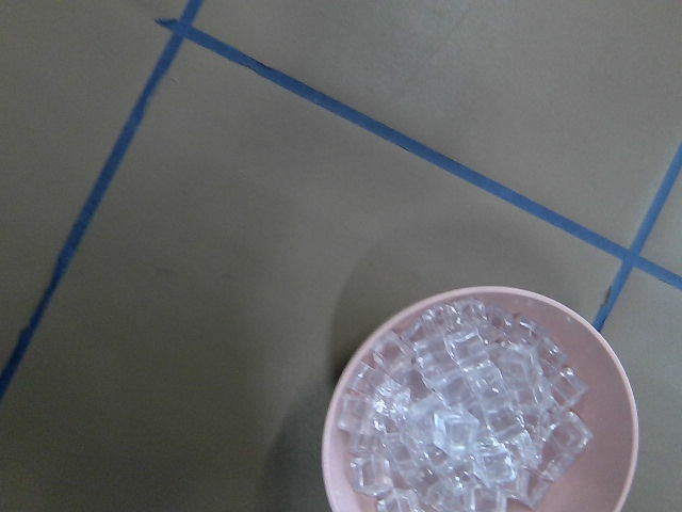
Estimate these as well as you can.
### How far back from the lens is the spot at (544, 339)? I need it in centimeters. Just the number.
35.5

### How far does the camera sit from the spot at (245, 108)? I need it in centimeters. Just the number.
37.6

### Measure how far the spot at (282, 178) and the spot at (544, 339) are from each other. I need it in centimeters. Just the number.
22.7

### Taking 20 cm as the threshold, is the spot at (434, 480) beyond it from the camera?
Yes.

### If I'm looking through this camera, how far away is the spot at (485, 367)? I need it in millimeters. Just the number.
345

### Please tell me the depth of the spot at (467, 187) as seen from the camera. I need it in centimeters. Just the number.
39.5

